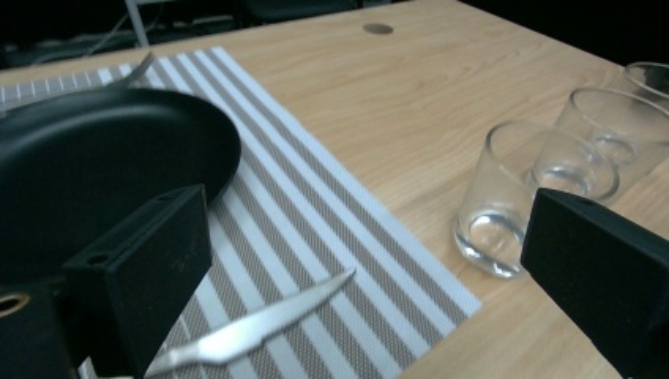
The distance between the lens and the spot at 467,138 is 35 centimeters.
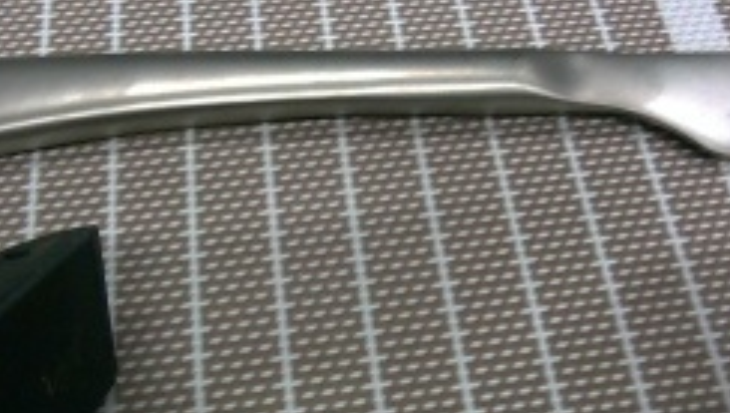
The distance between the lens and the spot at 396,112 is 11 centimeters.
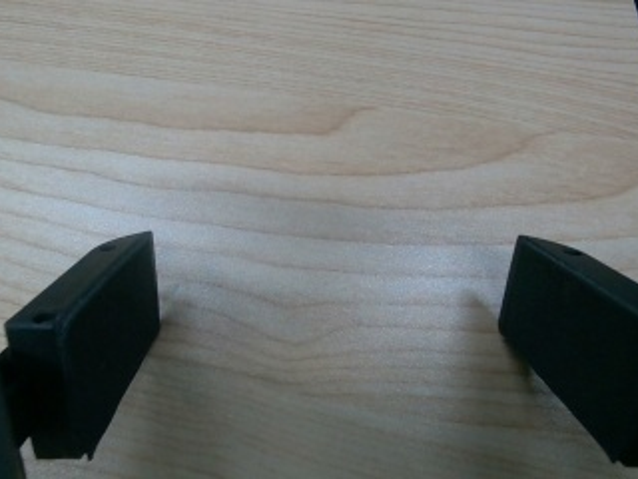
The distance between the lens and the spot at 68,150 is 12 centimeters.
